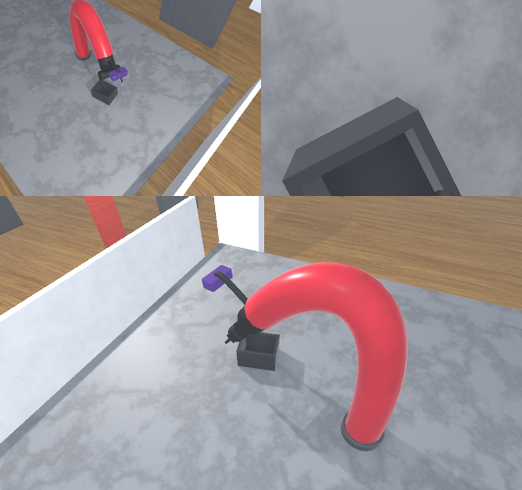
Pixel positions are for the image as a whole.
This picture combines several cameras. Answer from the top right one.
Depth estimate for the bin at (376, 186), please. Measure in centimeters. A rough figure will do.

It's about 23 cm away.

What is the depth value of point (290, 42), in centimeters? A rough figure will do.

Somewhere near 21 cm.

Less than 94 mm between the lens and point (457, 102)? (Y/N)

N

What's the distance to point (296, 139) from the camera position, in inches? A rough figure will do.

About 9 in from the camera.

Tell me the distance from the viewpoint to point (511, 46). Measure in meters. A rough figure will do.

It's 0.24 m away.

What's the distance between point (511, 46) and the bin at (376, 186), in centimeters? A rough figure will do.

Estimated: 14 cm.

